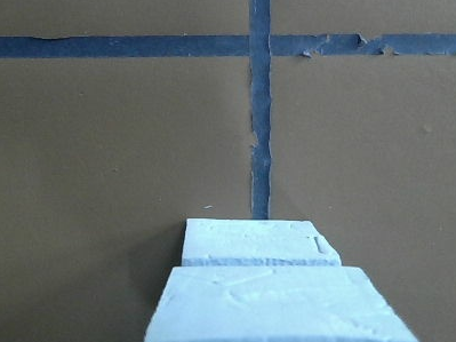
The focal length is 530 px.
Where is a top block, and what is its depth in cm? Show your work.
Position in the image: (215, 241)
Edge pixels: (184, 242), (327, 242)
Size in the image = 327 - 184 = 143 px
True size: about 5.8 cm
Distance = focal length * true size / size in the image = 530 * 5.8 / 143 = 21.5 cm
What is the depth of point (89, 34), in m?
0.244
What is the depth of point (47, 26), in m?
0.242
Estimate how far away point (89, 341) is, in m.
0.255
